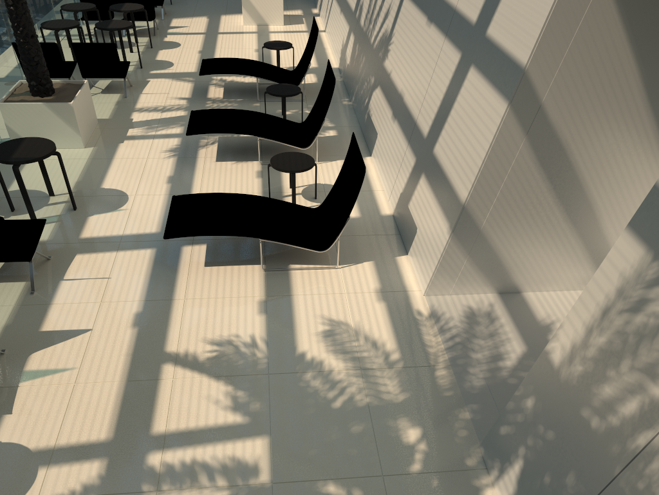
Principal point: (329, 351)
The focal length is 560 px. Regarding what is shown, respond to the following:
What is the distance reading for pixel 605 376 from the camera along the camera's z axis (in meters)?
3.16

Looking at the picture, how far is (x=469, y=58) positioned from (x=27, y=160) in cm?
479

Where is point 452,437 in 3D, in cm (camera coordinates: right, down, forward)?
(98, 68, 447)

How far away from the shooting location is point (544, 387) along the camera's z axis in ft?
12.1

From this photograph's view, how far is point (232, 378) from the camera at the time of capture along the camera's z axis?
4.88 metres

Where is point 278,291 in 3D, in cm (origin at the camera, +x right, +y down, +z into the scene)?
(-52, -63, 583)

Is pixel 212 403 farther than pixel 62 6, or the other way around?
pixel 62 6

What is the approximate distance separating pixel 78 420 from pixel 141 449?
2.07ft

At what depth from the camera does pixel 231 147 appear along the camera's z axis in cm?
846

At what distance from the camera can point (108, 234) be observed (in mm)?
6546

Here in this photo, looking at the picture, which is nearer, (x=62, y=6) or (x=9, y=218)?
(x=9, y=218)

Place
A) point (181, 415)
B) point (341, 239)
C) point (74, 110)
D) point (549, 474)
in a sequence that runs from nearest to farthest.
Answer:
point (549, 474) → point (181, 415) → point (341, 239) → point (74, 110)

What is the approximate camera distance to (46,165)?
781 centimetres

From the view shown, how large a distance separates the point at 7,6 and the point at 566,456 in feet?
28.3

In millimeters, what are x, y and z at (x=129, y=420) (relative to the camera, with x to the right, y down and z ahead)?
(-1602, 548, 4497)

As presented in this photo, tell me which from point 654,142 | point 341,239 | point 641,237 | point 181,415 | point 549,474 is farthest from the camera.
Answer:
point 341,239

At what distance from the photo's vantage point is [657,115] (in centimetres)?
477

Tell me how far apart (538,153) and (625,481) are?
3117mm

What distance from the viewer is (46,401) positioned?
4.62 meters

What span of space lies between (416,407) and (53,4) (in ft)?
41.2

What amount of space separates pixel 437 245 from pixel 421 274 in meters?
0.41

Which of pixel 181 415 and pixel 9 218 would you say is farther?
pixel 9 218

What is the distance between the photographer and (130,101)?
384 inches
